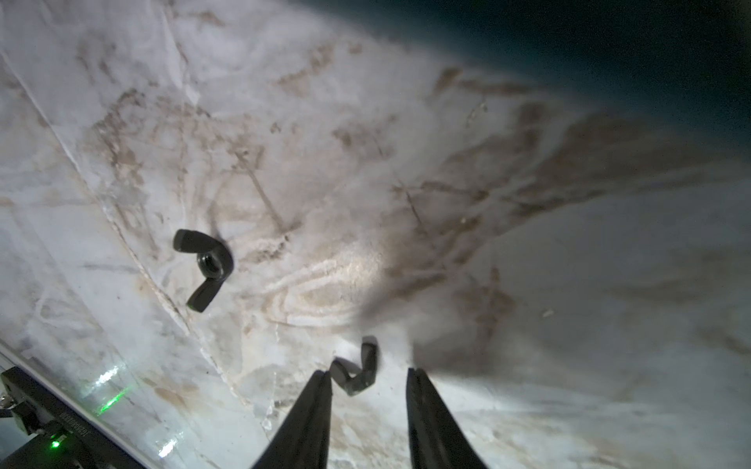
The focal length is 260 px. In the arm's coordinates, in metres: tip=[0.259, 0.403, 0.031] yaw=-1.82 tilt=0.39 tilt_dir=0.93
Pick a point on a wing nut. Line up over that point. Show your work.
Wing nut: at (357, 375)
Going straight down, the gripper lands at: (378, 366)
Offset right in the image ≈ -0.009 m
Offset up in the image ≈ -0.006 m
Image right, in the arm's axes = (cos(yaw), sin(yaw)) = (cos(-1.82), sin(-1.82)) = (-0.247, -0.969)
Image up, in the arm's axes = (-sin(yaw), cos(yaw)) = (0.969, -0.247)
Move = offset right · image right + offset up · image up = -0.009 · (-0.247, -0.969) + (-0.006) · (0.969, -0.247) = (-0.004, 0.010) m
New position = tip + move = (0.259, 0.403) + (-0.004, 0.010) = (0.255, 0.413) m
Length of the move = √((-0.004)² + 0.010²) = 0.011 m
Lined up already (within 0.02 m)? 0.011 < 0.02, so yes
